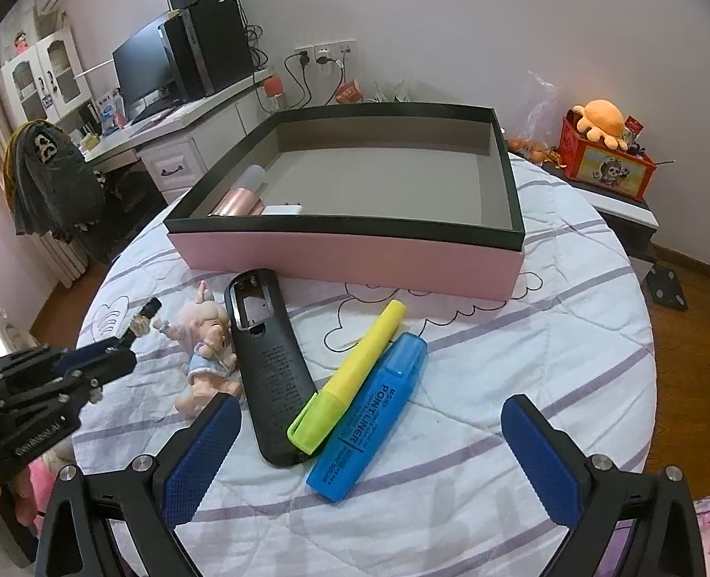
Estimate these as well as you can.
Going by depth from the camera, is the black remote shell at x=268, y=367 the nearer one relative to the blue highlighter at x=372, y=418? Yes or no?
no
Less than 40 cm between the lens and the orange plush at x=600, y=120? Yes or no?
no
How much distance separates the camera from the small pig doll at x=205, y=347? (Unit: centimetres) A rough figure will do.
17 cm
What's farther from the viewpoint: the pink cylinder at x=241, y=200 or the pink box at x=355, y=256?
the pink cylinder
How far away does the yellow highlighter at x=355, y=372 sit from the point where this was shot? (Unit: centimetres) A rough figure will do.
15 cm
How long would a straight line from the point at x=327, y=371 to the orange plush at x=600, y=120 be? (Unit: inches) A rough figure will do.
42 in
